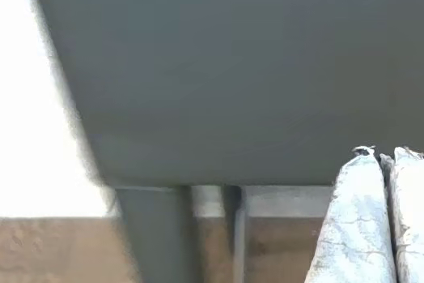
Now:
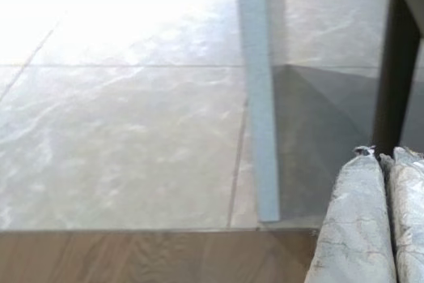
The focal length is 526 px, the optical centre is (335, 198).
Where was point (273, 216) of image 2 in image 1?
hidden
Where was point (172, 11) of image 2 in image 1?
hidden
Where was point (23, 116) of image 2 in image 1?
out of view
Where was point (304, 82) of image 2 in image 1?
hidden
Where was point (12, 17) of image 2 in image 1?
out of view
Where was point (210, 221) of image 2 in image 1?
[89, 210]
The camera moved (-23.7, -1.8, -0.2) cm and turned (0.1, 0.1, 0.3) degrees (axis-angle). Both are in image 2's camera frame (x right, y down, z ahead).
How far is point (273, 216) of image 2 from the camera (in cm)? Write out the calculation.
Match in image 1: hidden, so can't triangulate
Depth by eye ≈ 100.5 cm
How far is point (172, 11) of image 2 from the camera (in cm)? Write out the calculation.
Match in image 1: hidden, so can't triangulate
Depth by eye ≈ 164.0 cm
